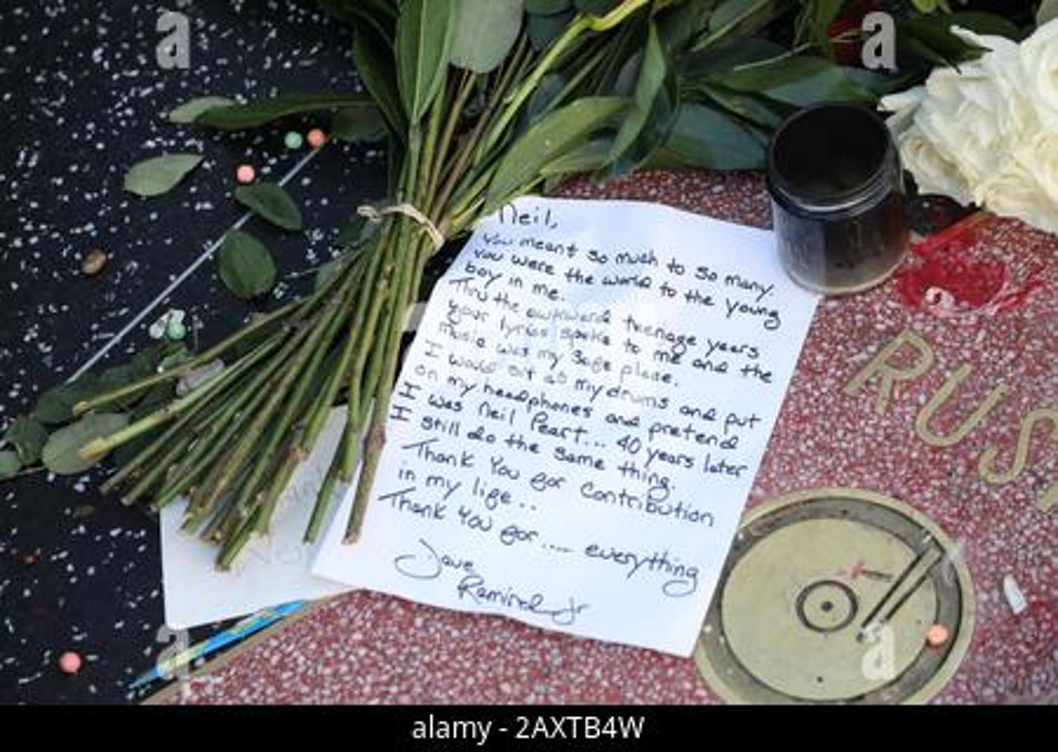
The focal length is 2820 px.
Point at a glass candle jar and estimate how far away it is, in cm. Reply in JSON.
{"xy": [838, 198], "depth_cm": 164.3}
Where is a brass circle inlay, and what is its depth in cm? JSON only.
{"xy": [835, 605], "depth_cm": 161.3}
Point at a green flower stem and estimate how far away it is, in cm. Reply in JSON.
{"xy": [384, 393], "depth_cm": 169.8}
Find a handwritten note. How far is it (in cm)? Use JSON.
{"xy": [581, 419], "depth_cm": 170.2}
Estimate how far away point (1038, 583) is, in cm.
160.9
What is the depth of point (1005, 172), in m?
1.665
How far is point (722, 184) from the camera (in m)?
1.775
